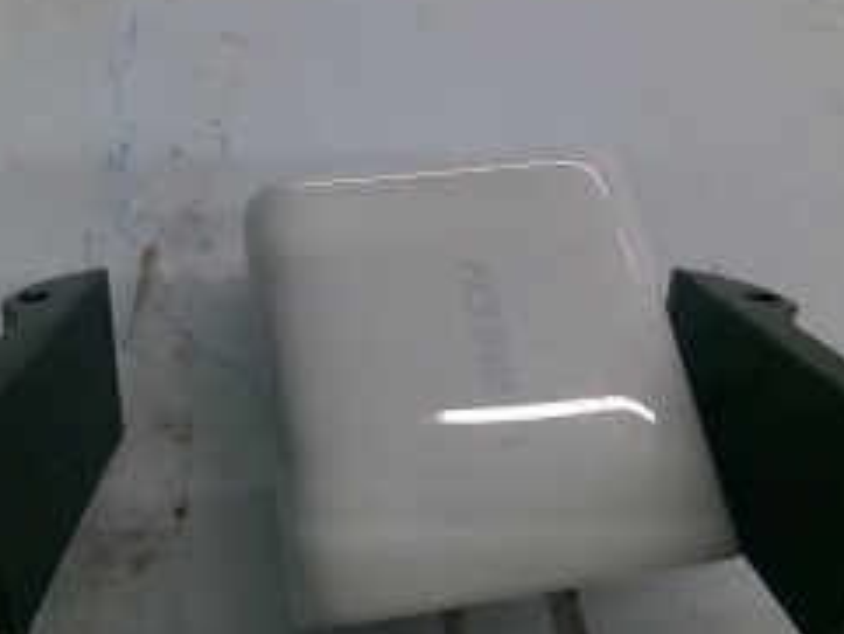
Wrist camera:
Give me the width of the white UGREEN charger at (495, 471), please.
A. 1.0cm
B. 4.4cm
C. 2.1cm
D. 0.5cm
B.
